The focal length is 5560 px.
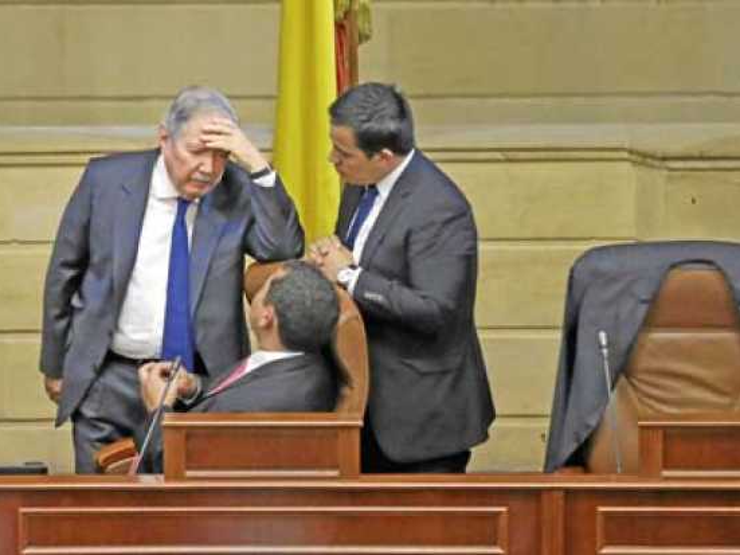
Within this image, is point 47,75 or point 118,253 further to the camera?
point 47,75

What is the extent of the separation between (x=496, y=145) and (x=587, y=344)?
6054mm

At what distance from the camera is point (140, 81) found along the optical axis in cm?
2171

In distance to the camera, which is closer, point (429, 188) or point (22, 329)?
point (429, 188)

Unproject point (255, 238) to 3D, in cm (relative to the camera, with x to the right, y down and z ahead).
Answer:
(-30, -10, 1442)

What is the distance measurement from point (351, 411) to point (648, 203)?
7.38 metres

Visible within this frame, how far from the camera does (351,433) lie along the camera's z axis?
12.2 m

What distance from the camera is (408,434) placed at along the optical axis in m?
14.5

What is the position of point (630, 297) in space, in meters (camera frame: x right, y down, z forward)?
(0.69, 0.05, 14.63)

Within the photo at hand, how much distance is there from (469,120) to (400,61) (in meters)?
0.36

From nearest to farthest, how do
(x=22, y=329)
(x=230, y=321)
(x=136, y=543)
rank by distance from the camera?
(x=136, y=543) → (x=230, y=321) → (x=22, y=329)

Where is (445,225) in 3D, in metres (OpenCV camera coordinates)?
(0.20, -0.14, 14.48)

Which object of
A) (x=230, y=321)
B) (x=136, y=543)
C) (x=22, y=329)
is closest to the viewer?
(x=136, y=543)

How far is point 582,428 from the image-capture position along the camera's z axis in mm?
14631

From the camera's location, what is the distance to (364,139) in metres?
14.4

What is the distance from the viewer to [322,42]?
55.3ft

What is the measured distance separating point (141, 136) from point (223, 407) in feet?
25.4

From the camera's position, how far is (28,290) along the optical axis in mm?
20739

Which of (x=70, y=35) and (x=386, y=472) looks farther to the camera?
(x=70, y=35)

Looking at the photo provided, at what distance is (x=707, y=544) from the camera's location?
39.8 ft

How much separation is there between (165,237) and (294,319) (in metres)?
1.06

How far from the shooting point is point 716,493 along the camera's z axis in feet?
40.0

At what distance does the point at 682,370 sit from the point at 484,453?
622 centimetres
